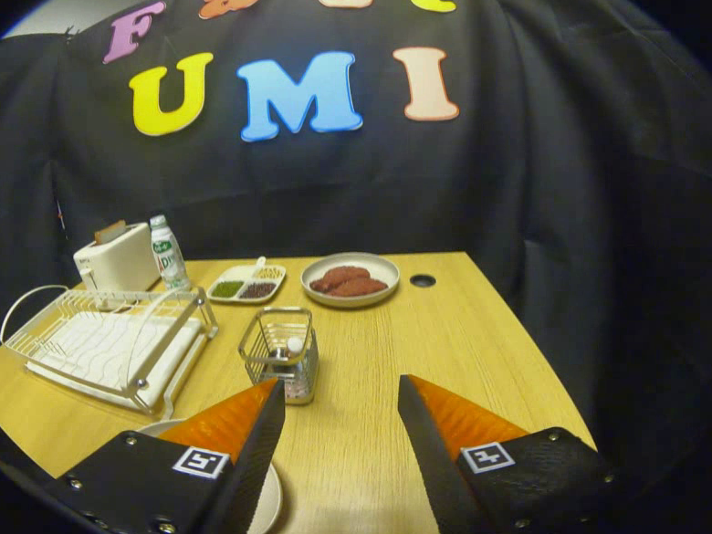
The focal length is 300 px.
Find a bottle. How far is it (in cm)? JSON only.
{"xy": [166, 251], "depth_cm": 54.7}
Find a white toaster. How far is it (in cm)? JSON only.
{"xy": [118, 262], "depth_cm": 50.2}
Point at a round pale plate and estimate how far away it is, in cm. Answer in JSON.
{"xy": [385, 271], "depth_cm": 62.2}
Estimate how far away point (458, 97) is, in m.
0.659
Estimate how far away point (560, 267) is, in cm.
67.1
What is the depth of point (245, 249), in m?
0.871
